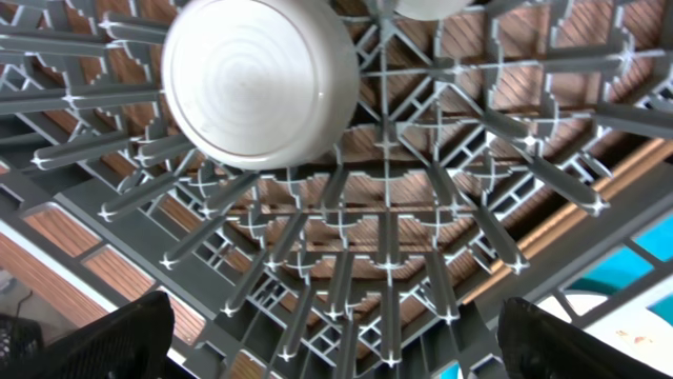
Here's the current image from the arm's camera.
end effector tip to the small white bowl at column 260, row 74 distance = 0.13 meters.
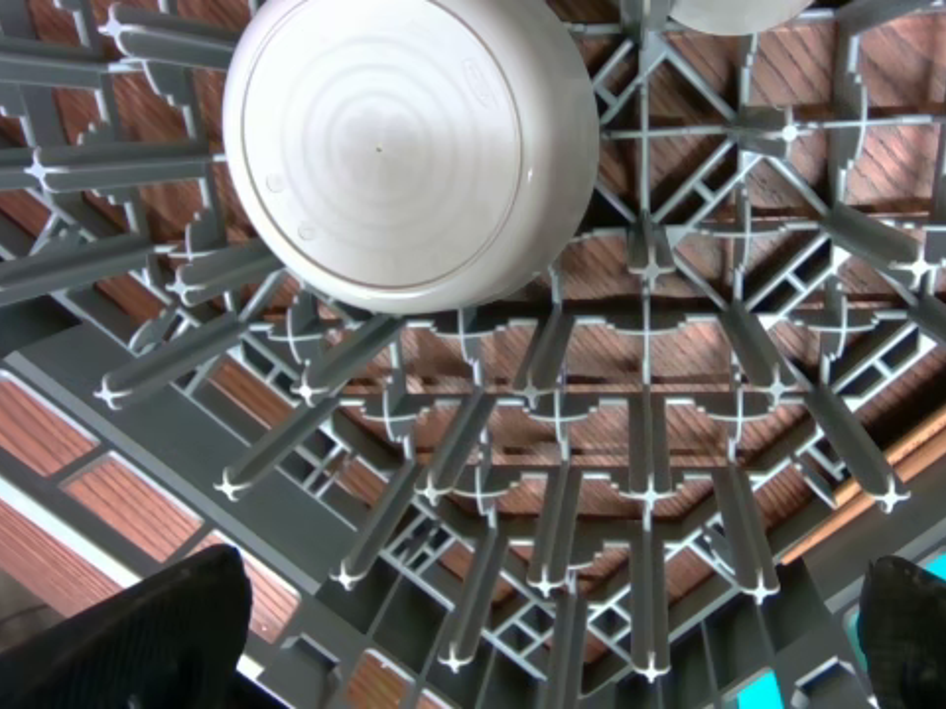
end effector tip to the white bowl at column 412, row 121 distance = 0.13 meters.
